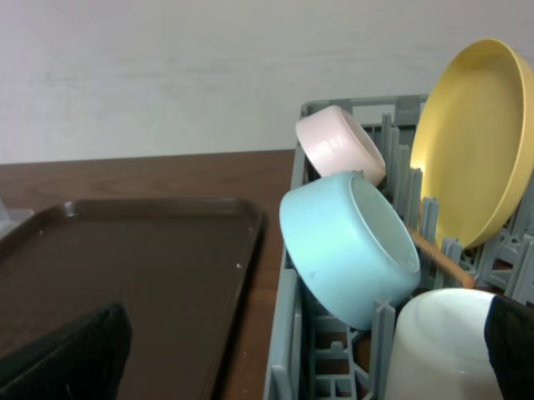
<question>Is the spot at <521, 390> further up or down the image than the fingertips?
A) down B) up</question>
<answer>A) down</answer>
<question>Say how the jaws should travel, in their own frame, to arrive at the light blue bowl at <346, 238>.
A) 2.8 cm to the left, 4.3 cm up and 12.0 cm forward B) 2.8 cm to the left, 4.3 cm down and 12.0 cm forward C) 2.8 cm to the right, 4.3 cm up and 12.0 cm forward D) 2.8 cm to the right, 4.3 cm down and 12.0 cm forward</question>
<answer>D) 2.8 cm to the right, 4.3 cm down and 12.0 cm forward</answer>
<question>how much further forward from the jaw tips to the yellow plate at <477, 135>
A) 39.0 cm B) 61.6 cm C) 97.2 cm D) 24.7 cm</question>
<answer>D) 24.7 cm</answer>
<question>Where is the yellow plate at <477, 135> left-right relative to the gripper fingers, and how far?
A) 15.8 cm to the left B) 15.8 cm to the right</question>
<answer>B) 15.8 cm to the right</answer>
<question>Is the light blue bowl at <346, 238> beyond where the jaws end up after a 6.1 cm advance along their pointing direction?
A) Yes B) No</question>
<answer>A) Yes</answer>
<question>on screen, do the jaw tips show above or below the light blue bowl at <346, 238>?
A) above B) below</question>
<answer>B) below</answer>
